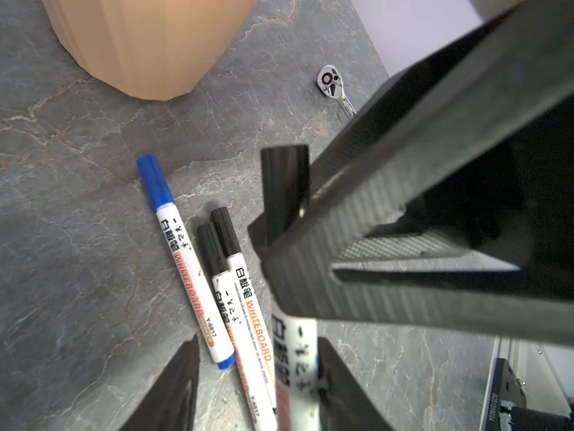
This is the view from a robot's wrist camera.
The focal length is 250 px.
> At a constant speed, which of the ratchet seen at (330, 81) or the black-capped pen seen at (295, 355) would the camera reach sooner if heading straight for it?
the black-capped pen
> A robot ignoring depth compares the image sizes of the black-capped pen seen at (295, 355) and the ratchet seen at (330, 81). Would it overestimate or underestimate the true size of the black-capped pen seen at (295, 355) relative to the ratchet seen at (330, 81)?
overestimate
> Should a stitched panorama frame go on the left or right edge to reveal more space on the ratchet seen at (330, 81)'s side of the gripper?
right
